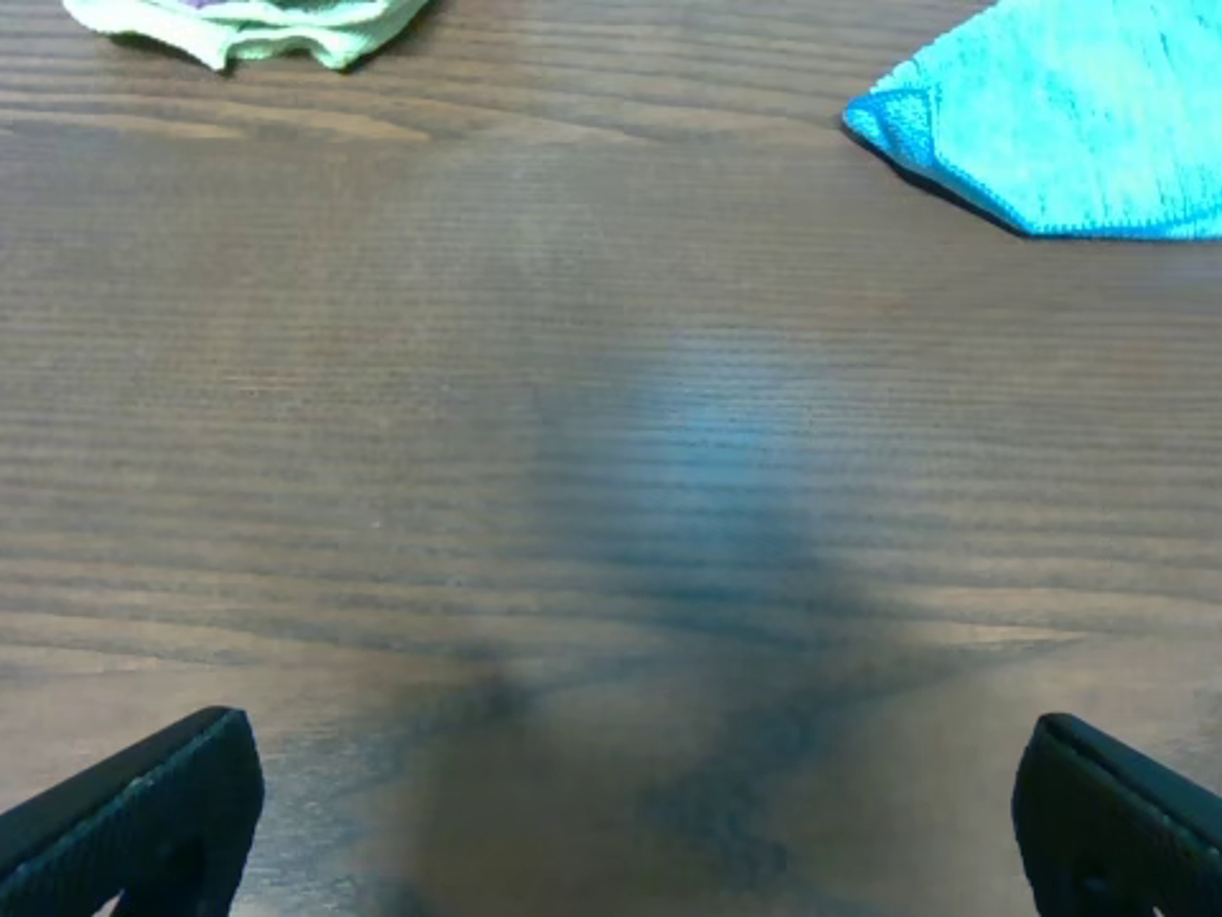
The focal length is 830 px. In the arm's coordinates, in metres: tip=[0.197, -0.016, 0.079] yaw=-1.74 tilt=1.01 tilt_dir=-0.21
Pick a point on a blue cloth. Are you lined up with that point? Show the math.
Blue cloth: pixel (1136, 118)
Where the gripper would land, going straight down: (597, 847)
Offset right in the image: about 0.184 m
Offset up in the image: about 0.234 m
Image right, in the arm's axes = (cos(yaw), sin(yaw)) = (cos(-1.74), sin(-1.74)) = (-0.168, -0.986)
Image up, in the arm's axes = (-sin(yaw), cos(yaw)) = (0.986, -0.168)
Move = offset right * image right + offset up * image up = 0.184 * (-0.168, -0.986) + 0.234 * (0.986, -0.168) = (0.200, -0.221) m
Goal = tip + move = (0.197, -0.016) + (0.200, -0.221) = (0.397, -0.237) m
Length of the move = sqrt(0.200^2 + (-0.221)^2) = 0.298 m
Lined up (within 0.02 m)? 0.298 >= 0.02, so no
